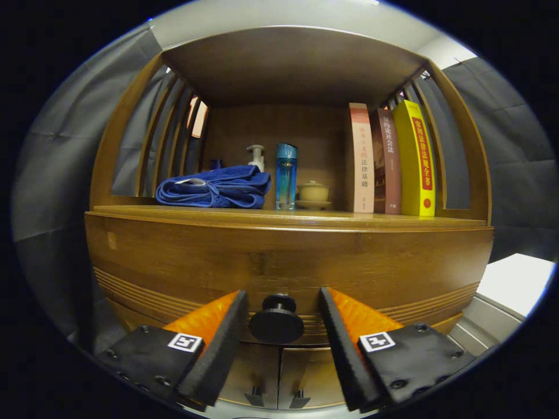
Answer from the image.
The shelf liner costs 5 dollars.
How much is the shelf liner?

5 dollars

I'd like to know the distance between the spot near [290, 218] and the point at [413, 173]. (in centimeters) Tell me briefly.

Approximately 30.1 centimetres.

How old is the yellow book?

I can't tell its age from the photo.

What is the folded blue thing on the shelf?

A towel or cloth

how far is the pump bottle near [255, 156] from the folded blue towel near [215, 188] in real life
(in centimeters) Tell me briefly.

Straight line: 25.7 centimetres.

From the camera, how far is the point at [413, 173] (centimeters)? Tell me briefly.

30.2 centimetres, roughly.

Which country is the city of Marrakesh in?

Morocco

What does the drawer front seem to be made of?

Wood

